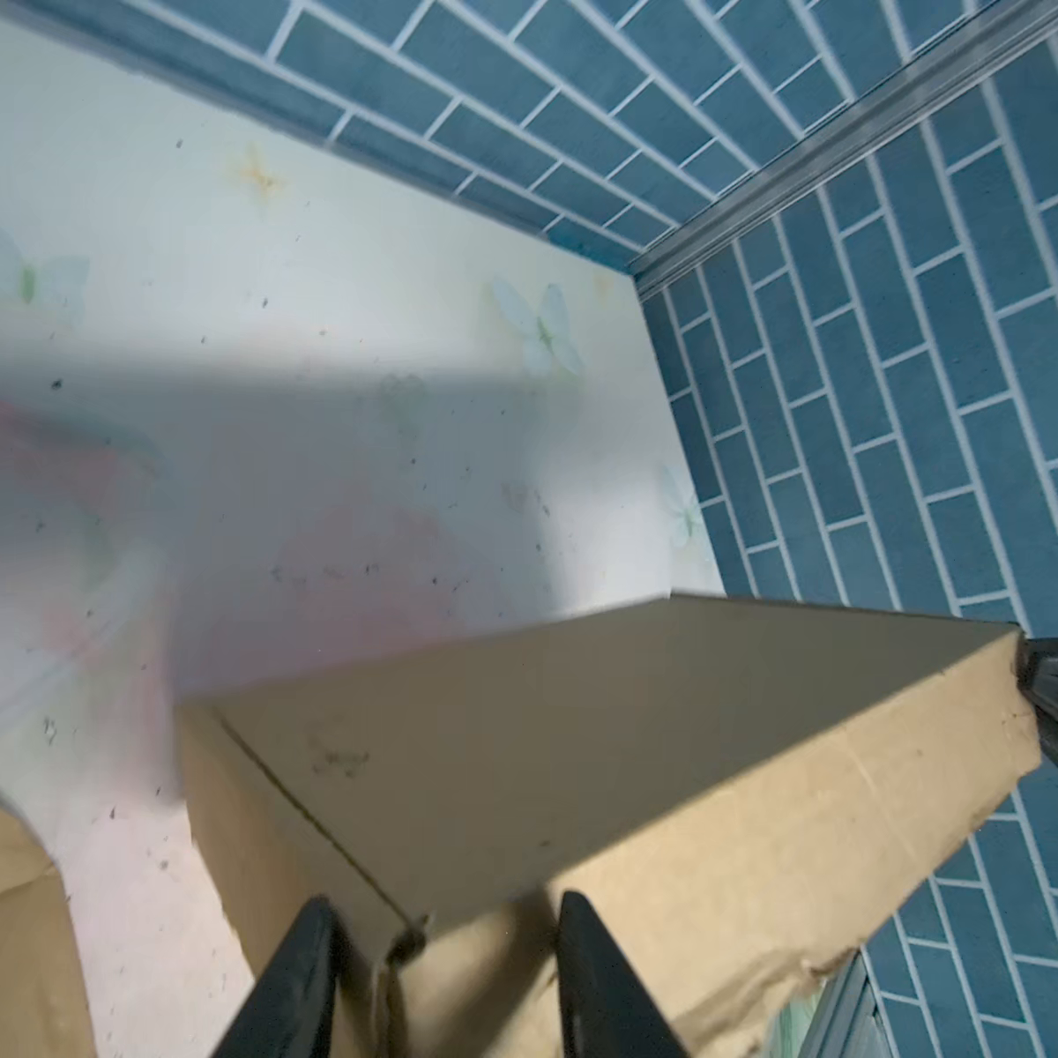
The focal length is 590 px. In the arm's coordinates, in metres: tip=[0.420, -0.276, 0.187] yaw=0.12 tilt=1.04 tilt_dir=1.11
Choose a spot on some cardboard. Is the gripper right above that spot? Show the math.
Cardboard: at (739, 765)
Spot straight below the gripper: (436, 922)
Gap right in the image ≈ 0.061 m
Gap up in the image ≈ 0.023 m
Image right, in the arm's axes = (cos(yaw), sin(yaw)) = (cos(0.12), sin(0.12)) = (0.993, 0.120)
Image up, in the arm's axes = (-sin(yaw), cos(yaw)) = (-0.120, 0.993)
Move = gap right × image right + gap up × image up = 0.061 × (0.993, 0.120) + 0.023 × (-0.120, 0.993) = (0.058, 0.030) m
Goal = tip + move = (0.420, -0.276) + (0.058, 0.030) = (0.478, -0.246) m
Distance to move = √(0.058² + 0.030²) = 0.065 m
Lined up (within 0.02 m)? 0.065 ≥ 0.02, so no
